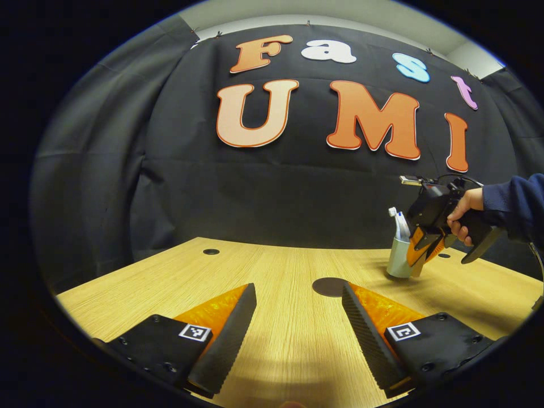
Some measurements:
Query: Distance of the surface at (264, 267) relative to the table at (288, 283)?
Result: approx. 112 mm
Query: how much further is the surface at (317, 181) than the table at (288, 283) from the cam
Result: approx. 220 mm
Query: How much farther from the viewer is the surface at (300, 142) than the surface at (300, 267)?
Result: approx. 101 mm
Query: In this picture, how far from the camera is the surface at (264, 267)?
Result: approx. 497 mm
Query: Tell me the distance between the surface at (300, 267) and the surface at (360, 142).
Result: approx. 535 mm
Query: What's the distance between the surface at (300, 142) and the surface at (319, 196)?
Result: approx. 234 mm
